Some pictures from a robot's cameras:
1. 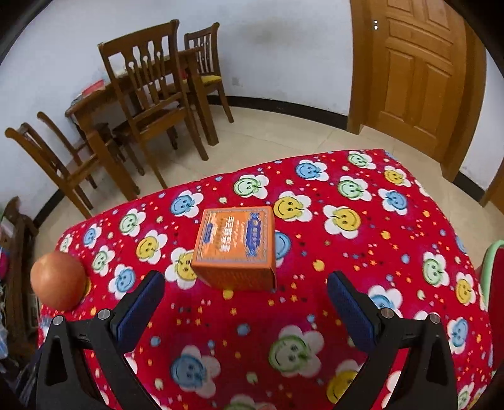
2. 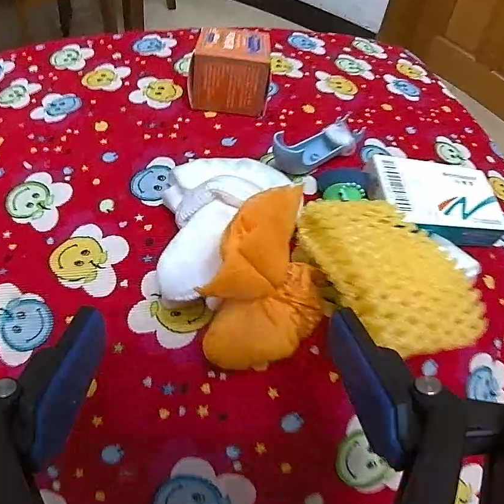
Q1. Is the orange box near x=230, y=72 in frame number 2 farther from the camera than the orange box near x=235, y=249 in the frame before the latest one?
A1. yes

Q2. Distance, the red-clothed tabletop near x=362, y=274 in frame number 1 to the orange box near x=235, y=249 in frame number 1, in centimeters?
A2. about 10.2cm

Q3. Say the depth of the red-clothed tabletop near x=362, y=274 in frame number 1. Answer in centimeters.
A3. about 12.8cm

